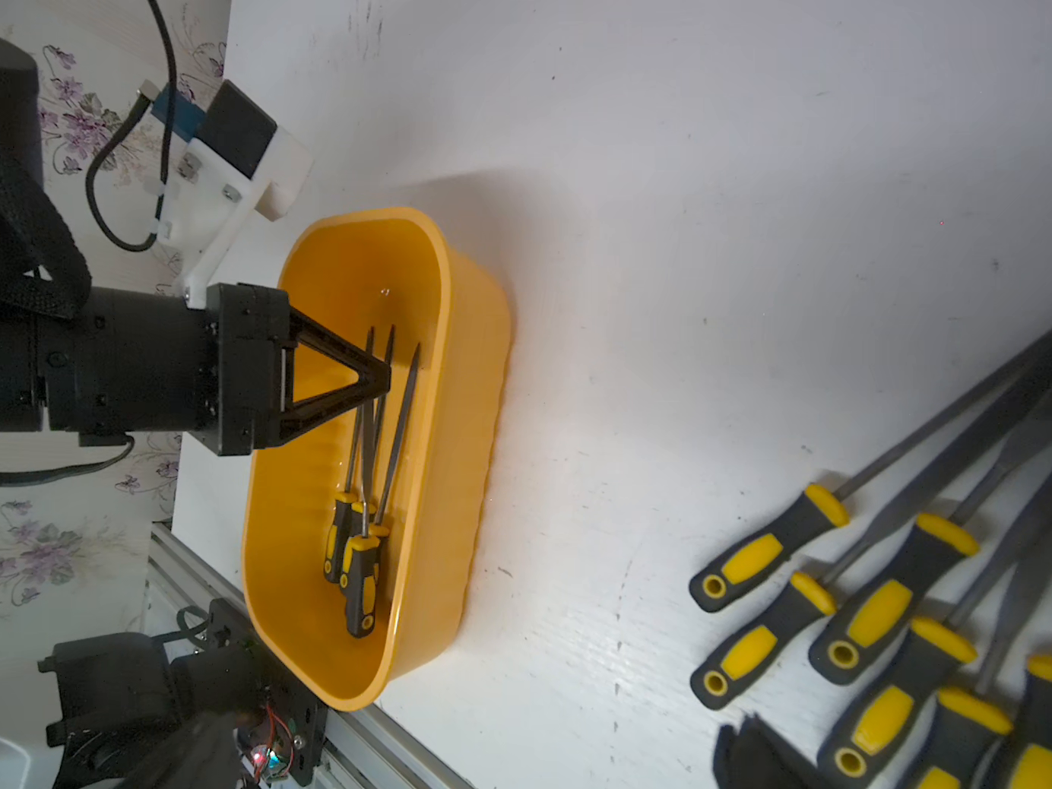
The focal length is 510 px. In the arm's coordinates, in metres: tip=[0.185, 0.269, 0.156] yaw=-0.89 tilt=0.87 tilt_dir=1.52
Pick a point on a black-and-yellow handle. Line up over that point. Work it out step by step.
Black-and-yellow handle: pixel (737, 571)
Where the gripper would land: (708, 613)
Offset right in the picture ≈ 0.012 m
Offset up in the picture ≈ 0.018 m
Picture right, in the arm's axes = (cos(yaw), sin(yaw)) = (cos(-0.89), sin(-0.89)) = (0.629, -0.777)
Picture up, in the arm's axes = (-sin(yaw), cos(yaw)) = (0.777, 0.629)
Move = offset right × picture right + offset up × picture up = 0.012 × (0.629, -0.777) + 0.018 × (0.777, 0.629) = (0.022, 0.002) m
Target = tip + move = (0.185, 0.269) + (0.022, 0.002) = (0.207, 0.271) m
Length of the move = √(0.022² + 0.002²) = 0.022 m
Lined up before moving (within 0.02 m)? 0.022 ≥ 0.02, so no
